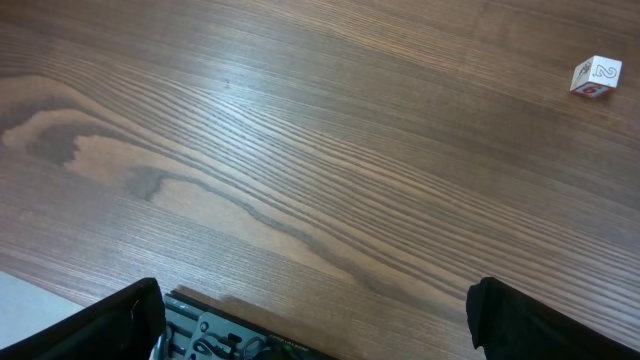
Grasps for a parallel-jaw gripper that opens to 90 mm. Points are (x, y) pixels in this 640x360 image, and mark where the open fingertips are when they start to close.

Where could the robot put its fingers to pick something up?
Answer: [[581, 111], [594, 50]]

